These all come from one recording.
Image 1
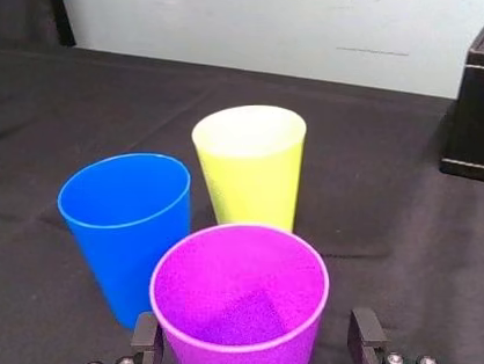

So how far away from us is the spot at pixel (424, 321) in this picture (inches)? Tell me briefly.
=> I'd estimate 9 inches.
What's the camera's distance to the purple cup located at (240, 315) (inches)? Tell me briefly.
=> Maybe 8 inches.
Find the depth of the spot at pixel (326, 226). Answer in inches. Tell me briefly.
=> I'd estimate 12 inches.
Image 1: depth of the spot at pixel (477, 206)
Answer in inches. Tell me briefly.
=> Its depth is about 13 inches.
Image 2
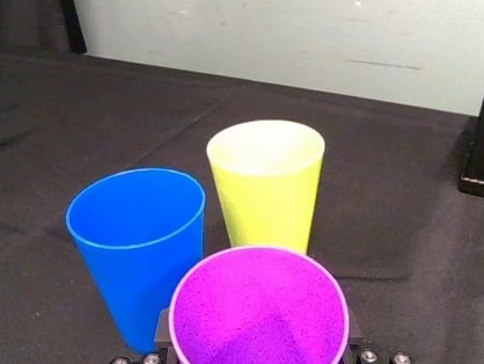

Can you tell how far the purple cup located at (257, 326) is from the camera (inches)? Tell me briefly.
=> 7 inches or so.
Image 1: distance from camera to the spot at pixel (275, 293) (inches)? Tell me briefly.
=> About 8 inches from the camera.
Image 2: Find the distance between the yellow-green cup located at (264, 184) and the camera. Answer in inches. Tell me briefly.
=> I'd say 9 inches.
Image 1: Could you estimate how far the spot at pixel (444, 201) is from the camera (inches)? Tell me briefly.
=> 13 inches or so.
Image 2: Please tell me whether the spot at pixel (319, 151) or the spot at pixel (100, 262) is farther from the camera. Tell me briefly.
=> The spot at pixel (319, 151), it's more distant.
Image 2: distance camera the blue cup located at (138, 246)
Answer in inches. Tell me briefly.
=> The depth is 7 inches.
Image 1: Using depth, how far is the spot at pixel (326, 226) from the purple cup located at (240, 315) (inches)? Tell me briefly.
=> 5 inches
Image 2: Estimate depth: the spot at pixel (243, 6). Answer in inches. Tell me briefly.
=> Roughly 33 inches from the viewpoint.
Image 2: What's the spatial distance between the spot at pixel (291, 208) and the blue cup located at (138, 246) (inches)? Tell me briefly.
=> Looks like 3 inches.
